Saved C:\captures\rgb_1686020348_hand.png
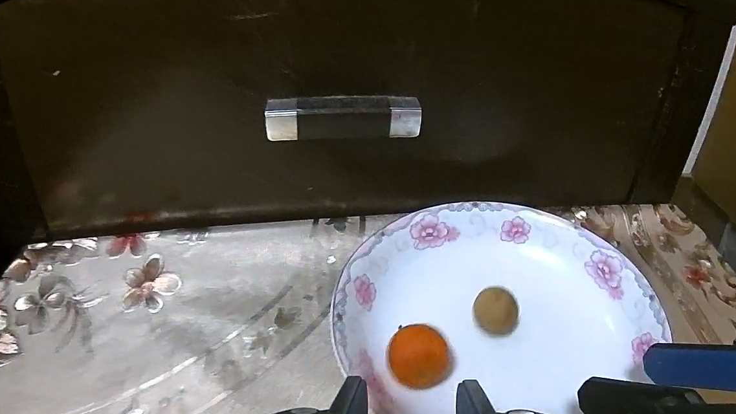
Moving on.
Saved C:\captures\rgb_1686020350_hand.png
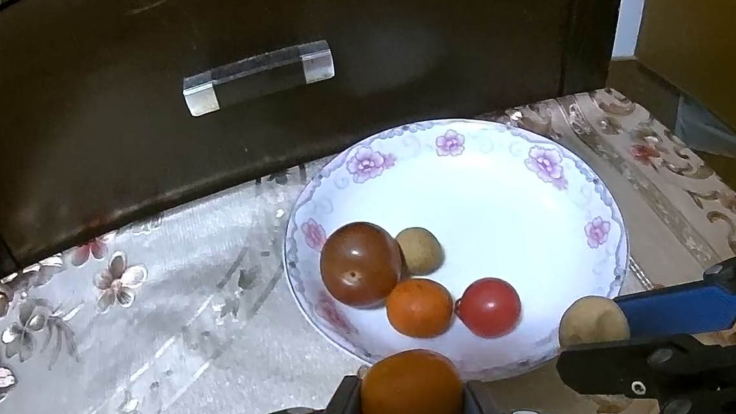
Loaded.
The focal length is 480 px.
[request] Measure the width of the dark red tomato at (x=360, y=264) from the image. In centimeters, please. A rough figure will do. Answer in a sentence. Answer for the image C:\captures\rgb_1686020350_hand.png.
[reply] The dark red tomato at (x=360, y=264) is approximately 4 centimeters in width.
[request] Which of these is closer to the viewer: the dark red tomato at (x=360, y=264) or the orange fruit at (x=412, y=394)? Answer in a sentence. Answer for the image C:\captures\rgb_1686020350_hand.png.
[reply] Of the two, the dark red tomato at (x=360, y=264) and the orange fruit at (x=412, y=394), the one nearest the camera is the orange fruit.
